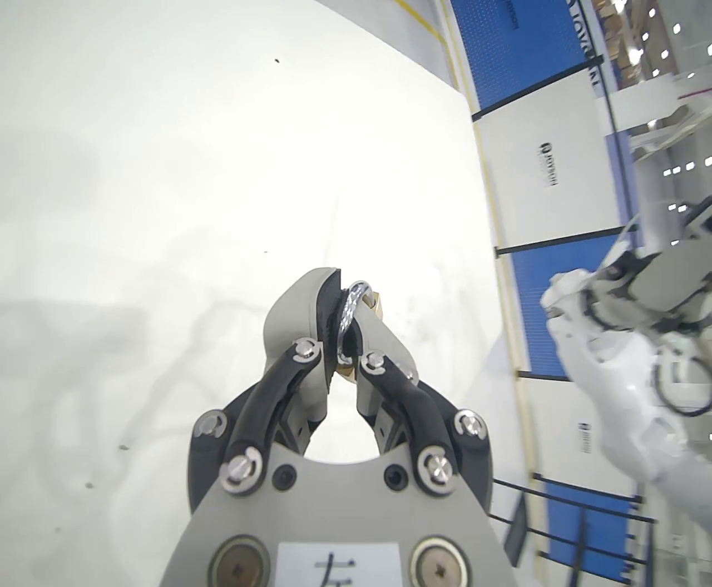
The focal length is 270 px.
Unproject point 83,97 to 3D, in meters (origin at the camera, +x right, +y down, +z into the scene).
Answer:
(-0.145, -0.109, 0.131)

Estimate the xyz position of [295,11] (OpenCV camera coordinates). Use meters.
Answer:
(-0.050, -0.279, 0.243)

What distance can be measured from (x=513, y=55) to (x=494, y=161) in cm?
98.0

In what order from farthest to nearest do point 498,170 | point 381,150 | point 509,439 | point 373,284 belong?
point 509,439
point 498,170
point 381,150
point 373,284

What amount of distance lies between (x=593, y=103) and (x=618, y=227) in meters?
1.132

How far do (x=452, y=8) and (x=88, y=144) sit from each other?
397.7cm

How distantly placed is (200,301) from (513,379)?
4066 millimetres

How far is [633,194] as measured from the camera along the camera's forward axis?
2157 mm

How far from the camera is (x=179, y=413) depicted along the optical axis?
161 millimetres

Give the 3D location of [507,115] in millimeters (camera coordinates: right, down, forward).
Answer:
(1648, -1830, 2603)

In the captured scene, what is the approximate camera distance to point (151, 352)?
15.2 centimetres

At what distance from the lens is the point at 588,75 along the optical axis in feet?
6.814

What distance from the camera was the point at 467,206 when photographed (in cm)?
54.8

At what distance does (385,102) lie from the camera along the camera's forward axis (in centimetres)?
34.8

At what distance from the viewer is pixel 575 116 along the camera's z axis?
2242 mm

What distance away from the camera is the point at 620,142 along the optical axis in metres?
2.096

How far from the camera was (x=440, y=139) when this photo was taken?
1.536 feet

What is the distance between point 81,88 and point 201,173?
0.243 feet

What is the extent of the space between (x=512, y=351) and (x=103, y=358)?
397.7 cm

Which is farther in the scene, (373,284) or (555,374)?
(555,374)

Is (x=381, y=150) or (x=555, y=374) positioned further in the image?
(x=555, y=374)

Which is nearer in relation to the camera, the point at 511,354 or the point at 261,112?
the point at 261,112

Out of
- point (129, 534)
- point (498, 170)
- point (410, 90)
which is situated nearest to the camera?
point (129, 534)
